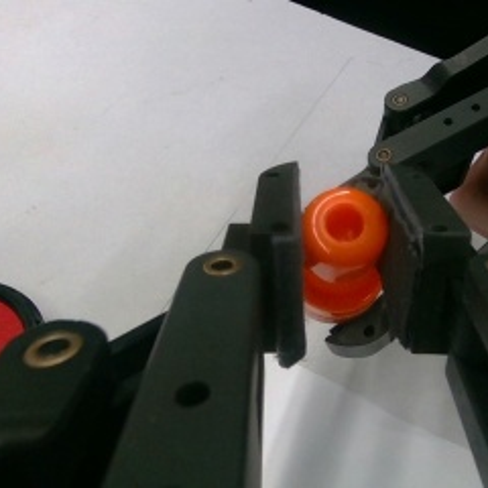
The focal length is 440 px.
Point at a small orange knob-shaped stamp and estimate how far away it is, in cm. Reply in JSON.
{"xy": [342, 216], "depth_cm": 10.5}
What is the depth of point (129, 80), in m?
0.30
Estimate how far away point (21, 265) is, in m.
0.20
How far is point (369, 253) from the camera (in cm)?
10.1
